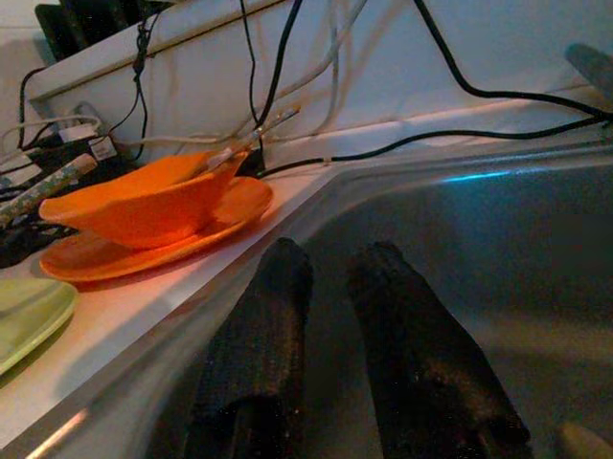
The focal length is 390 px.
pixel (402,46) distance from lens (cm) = 39
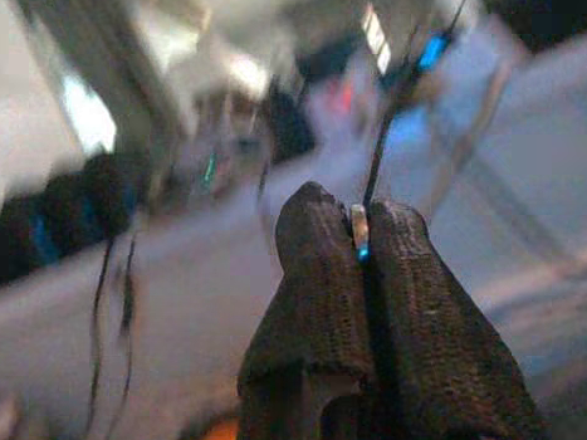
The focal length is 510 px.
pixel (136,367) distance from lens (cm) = 56
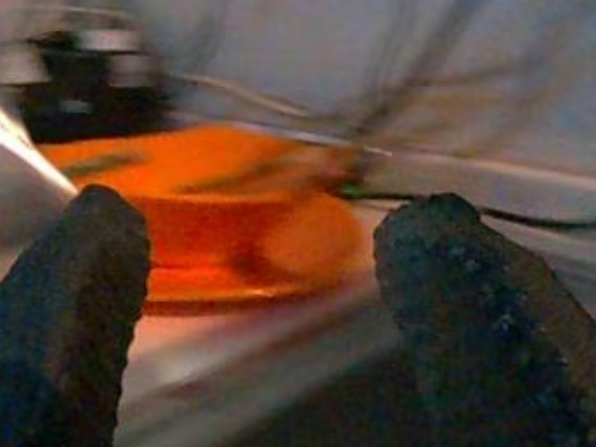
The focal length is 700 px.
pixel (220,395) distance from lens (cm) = 29
